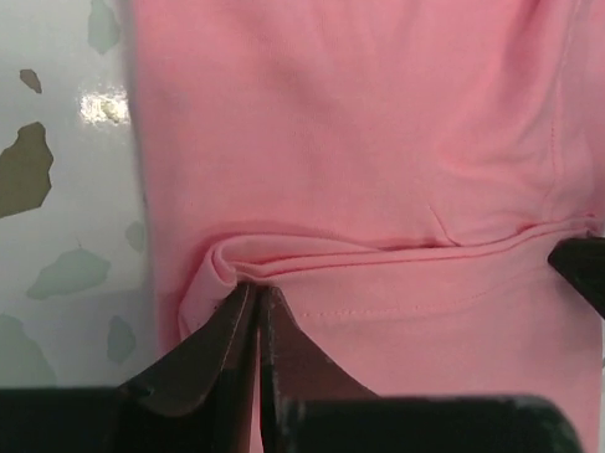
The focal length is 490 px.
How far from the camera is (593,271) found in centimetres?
20.2

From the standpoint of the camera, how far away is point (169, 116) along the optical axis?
5.11 inches

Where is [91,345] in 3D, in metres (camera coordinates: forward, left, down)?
(0.133, 0.059, 0.033)

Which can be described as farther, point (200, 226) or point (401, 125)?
point (401, 125)

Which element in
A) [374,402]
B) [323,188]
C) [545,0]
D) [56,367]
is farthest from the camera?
[545,0]

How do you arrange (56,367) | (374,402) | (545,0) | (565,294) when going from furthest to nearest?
(565,294) → (545,0) → (56,367) → (374,402)

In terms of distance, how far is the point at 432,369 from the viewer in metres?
0.199

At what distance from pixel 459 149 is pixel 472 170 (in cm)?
1.1

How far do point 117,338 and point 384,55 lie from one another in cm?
12.1

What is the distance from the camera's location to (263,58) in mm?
138

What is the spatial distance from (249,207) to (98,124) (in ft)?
0.158

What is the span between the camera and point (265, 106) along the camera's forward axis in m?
0.141

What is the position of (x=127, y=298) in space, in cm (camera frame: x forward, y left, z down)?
(13.6, 5.0, 2.1)

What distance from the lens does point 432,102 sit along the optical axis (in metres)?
0.175

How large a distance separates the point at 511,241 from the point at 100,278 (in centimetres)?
15.9

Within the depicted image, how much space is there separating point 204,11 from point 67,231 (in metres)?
0.069

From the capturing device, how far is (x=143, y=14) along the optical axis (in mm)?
122

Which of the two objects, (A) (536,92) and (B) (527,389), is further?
(B) (527,389)

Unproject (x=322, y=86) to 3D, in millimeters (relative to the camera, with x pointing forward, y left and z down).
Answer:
(147, -6, -43)

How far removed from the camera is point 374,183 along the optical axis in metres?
0.164

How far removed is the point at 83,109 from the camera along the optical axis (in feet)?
0.400

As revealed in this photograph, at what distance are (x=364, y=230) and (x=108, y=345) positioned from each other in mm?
89
